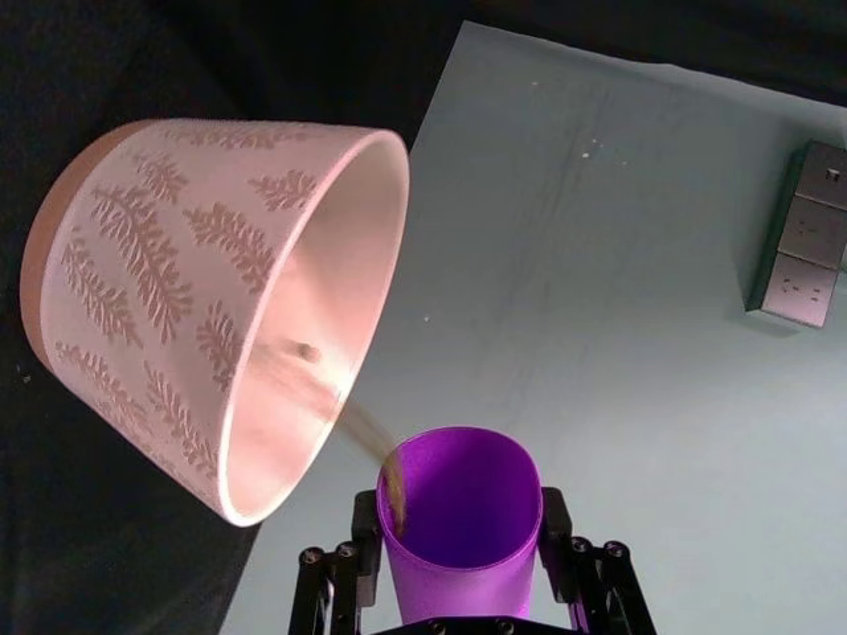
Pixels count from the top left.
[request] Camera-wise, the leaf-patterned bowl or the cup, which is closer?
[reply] The leaf-patterned bowl sits closer.
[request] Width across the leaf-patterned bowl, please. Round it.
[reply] That'd be about 13 centimeters.
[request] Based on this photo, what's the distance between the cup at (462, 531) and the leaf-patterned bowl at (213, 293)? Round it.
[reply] I'd say 11 centimeters.
